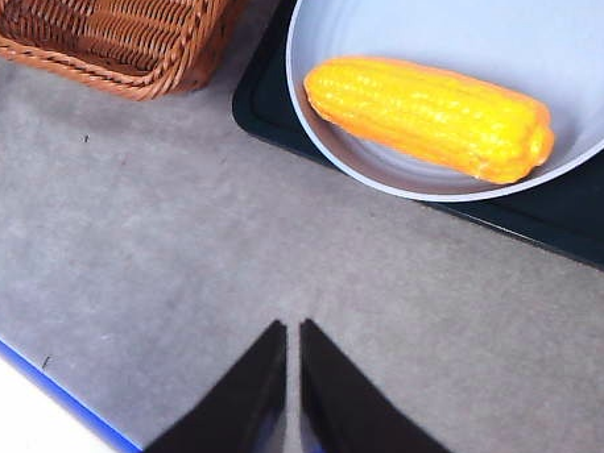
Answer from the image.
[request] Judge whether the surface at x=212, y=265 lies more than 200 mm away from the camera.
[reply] Yep
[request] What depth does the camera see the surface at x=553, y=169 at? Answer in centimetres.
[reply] Approximately 27.0 cm.
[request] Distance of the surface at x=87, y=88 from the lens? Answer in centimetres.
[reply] Close to 43.7 cm.
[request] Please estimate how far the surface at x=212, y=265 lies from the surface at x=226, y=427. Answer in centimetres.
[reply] I'd say 27.7 cm.
